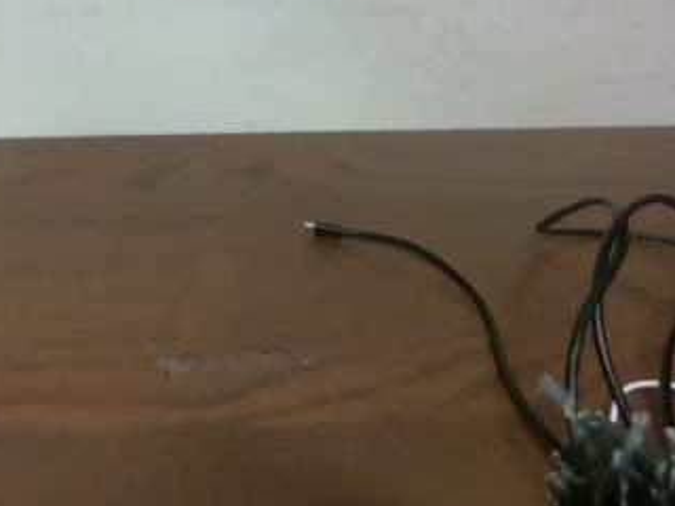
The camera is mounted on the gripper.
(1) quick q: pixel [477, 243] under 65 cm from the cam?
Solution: yes
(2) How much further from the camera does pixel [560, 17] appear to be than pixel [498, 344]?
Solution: ~23.4 cm
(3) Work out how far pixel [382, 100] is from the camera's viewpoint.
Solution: ~63.6 cm
